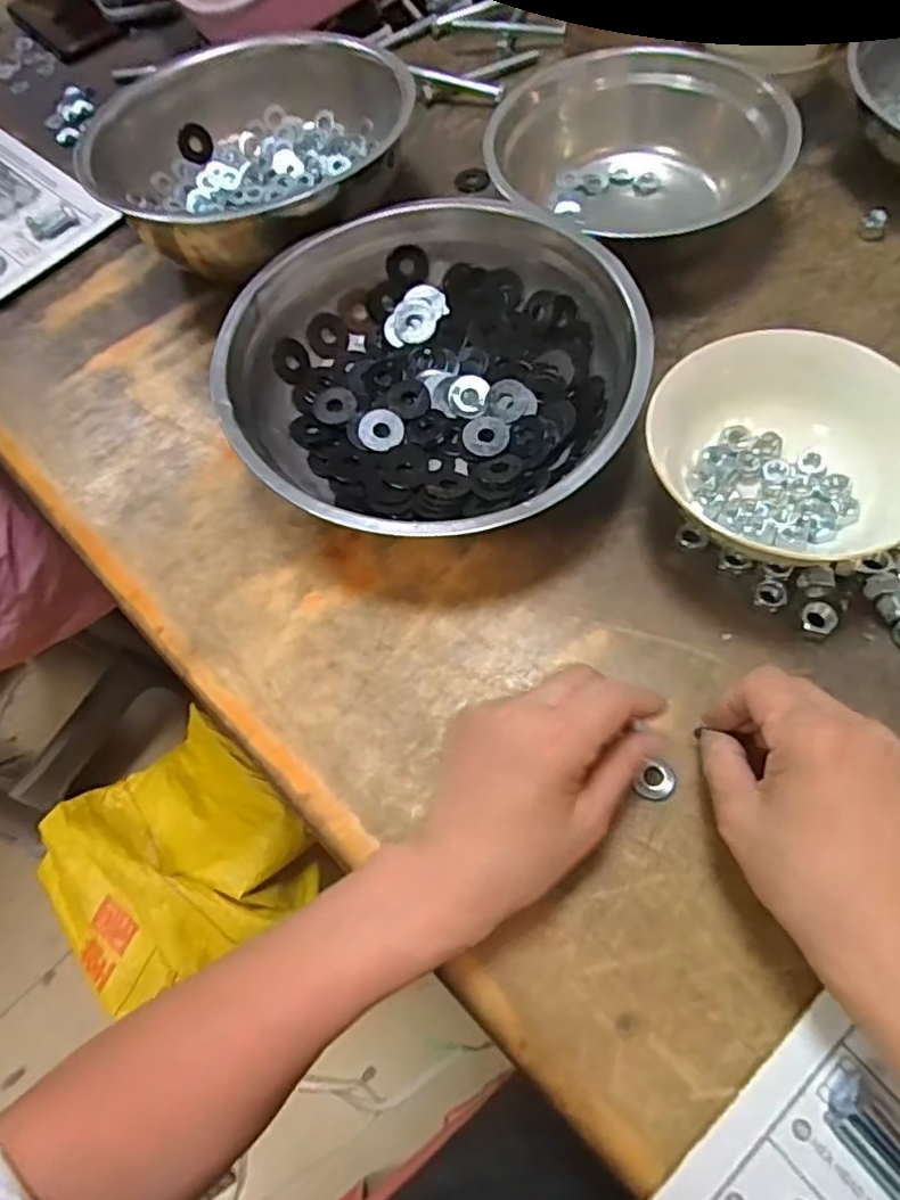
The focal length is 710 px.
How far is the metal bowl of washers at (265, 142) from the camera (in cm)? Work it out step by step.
Endpoints: (127, 221), (405, 64)
Physical size ≈ 25.7 cm
Size in pixels = √((405 − 127)² + (221 − 64)²) = 319 px
Depth = focal length × physical size ÷ size in pixels = 710 × 25.7 ÷ 319 = 57.2 cm
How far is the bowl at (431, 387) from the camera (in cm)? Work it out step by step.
Endpoints: (210, 365), (654, 365)
Physical size ≈ 27.8 cm
Size in pixels = 654 − 210 = 444 px
Depth = focal length × physical size ÷ size in pixels = 710 × 27.8 ÷ 444 = 44.5 cm
